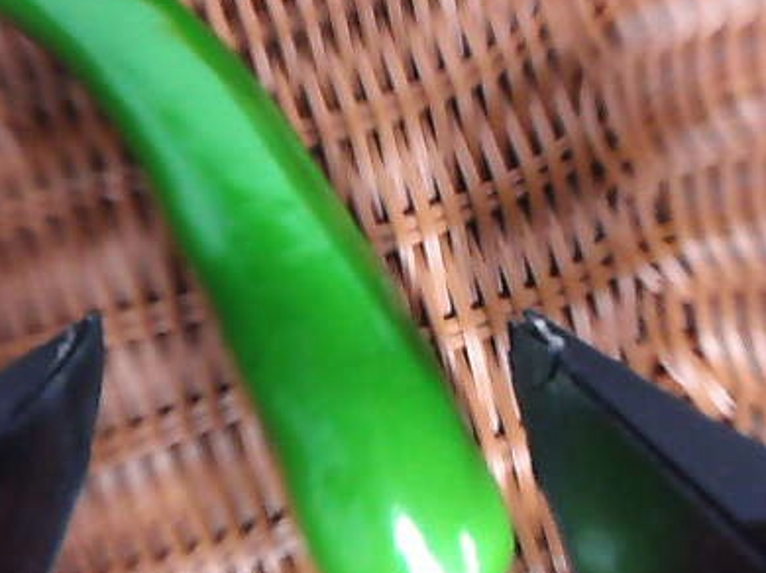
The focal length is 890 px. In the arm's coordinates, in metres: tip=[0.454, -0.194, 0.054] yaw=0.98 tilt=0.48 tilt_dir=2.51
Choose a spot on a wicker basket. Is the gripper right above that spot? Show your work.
Wicker basket: pixel (643, 128)
Going straight down, the gripper lands at: (310, 344)
Gap right in the picture ≈ 0.061 m
Gap up in the picture ≈ 0.036 m
Picture right, in the arm's axes = (cos(yaw), sin(yaw)) = (cos(0.98), sin(0.98)) = (0.557, 0.830)
Picture up, in the arm's axes = (-sin(yaw), cos(yaw)) = (-0.830, 0.557)
Move = gap right × picture right + gap up × picture up = 0.061 × (0.557, 0.830) + 0.036 × (-0.830, 0.557) = (0.004, 0.071) m
Target = tip + move = (0.454, -0.194) + (0.004, 0.071) = (0.458, -0.123) m
Distance to move = √(0.004² + 0.071²) = 0.071 m
Lined up (within 0.02 m)? 0.071 ≥ 0.02, so no
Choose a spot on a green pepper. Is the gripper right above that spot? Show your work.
Green pepper: pixel (395, 495)
Going straight down, the gripper lands at: (310, 344)
Gap right in the picture ≈ 0.013 m
Gap up in the picture ≈ -0.021 m
Picture right, in the arm's axes = (cos(yaw), sin(yaw)) = (cos(0.98), sin(0.98)) = (0.557, 0.830)
Picture up, in the arm's axes = (-sin(yaw), cos(yaw)) = (-0.830, 0.557)
Move = gap right × picture right + gap up × picture up = 0.013 × (0.557, 0.830) + (-0.021) × (-0.830, 0.557) = (0.025, -0.001) m
Target = tip + move = (0.454, -0.194) + (0.025, -0.001) = (0.479, -0.195) m
Distance to move = √(0.025² + (-0.001)²) = 0.025 m
Lined up (within 0.02 m)? 0.025 ≥ 0.02, so no
